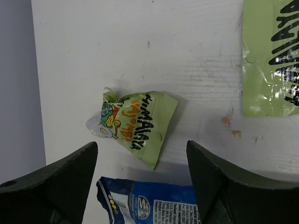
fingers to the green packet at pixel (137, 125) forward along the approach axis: 0.039 meters
